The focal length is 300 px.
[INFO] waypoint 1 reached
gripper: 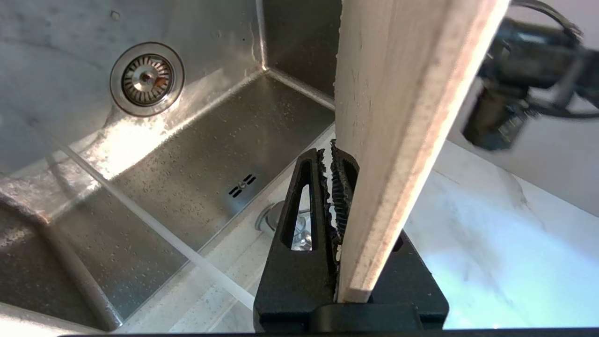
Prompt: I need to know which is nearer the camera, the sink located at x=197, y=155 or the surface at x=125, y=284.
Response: the surface at x=125, y=284

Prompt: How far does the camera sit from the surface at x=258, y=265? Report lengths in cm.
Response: 49.4 centimetres

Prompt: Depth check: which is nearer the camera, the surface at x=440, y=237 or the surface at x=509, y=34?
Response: the surface at x=509, y=34

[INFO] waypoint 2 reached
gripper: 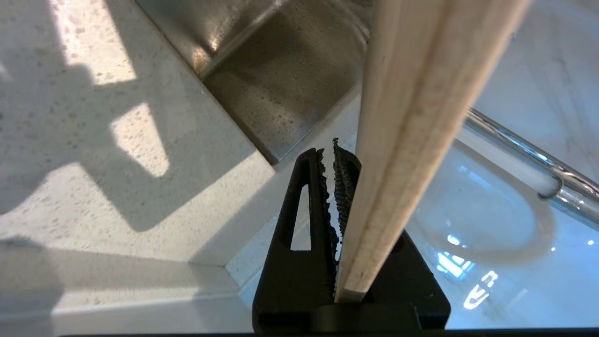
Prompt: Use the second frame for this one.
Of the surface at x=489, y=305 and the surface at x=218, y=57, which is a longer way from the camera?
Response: the surface at x=218, y=57

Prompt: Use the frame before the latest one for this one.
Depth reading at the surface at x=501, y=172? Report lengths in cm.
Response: 64.8 centimetres

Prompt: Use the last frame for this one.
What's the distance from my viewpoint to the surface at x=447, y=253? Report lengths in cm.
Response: 43.3 centimetres

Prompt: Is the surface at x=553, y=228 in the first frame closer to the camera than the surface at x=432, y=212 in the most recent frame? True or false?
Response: false

